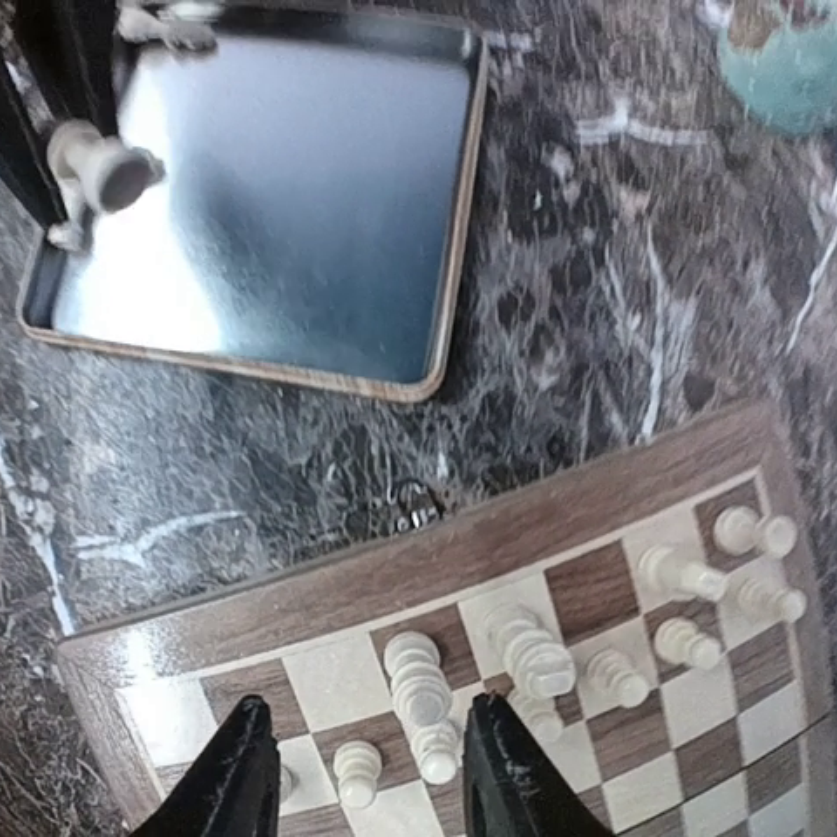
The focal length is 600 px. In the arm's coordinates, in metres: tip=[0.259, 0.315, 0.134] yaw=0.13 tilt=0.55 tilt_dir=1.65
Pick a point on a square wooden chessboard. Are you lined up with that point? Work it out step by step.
Square wooden chessboard: pixel (728, 750)
Going straight down, the gripper lands at: (363, 609)
Error right in the image: about 0.145 m
Error up in the image: about -0.070 m
Image right, in the arm's axes = (cos(yaw), sin(yaw)) = (cos(0.13), sin(0.13)) = (0.992, 0.130)
Image up, in the arm's axes = (-sin(yaw), cos(yaw)) = (-0.130, 0.992)
Move = error right * image right + error up * image up = 0.145 * (0.992, 0.130) + (-0.070) * (-0.130, 0.992) = (0.153, -0.051) m
Target = tip + move = (0.259, 0.315) + (0.153, -0.051) = (0.412, 0.264) m
Distance to move = sqrt(0.153^2 + (-0.051)^2) = 0.161 m
Lined up (within 0.02 m)? 0.161 >= 0.02, so no
